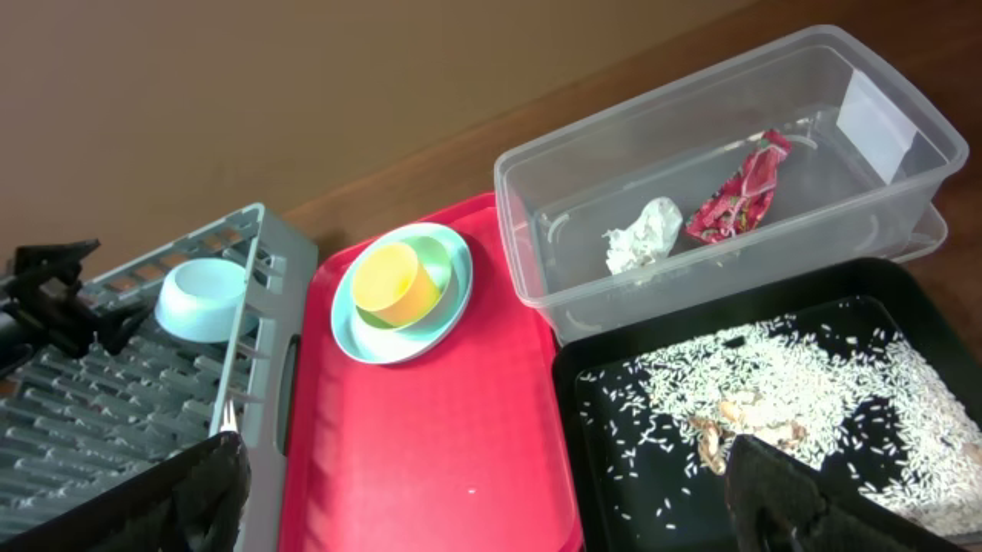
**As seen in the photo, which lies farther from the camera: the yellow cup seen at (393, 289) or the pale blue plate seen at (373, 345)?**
Probably the pale blue plate.

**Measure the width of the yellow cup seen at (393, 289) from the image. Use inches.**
About 2.8 inches.

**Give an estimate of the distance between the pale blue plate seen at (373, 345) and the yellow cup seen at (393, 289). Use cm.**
~11.3 centimeters

